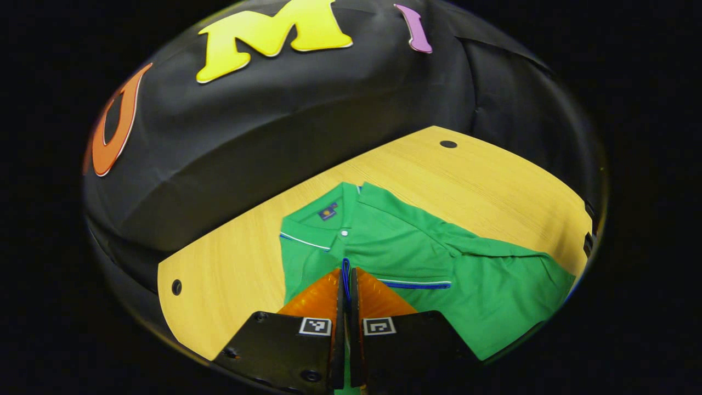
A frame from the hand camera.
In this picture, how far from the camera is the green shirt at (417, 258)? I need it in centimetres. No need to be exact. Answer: 20
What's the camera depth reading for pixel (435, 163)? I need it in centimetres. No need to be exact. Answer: 35
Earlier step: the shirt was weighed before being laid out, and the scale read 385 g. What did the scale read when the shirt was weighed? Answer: 385 g
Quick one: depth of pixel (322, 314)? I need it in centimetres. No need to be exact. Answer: 7
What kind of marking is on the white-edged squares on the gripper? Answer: Black and white blocky marker patterns
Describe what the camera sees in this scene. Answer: A green collared shirt lies on a light wooden table, with a two-jawed gripper reaching in at the bottom of the view. Behind the table is black fabric with large colourful letters on it. The round edge of the wide-angle lens leaves the corners black.
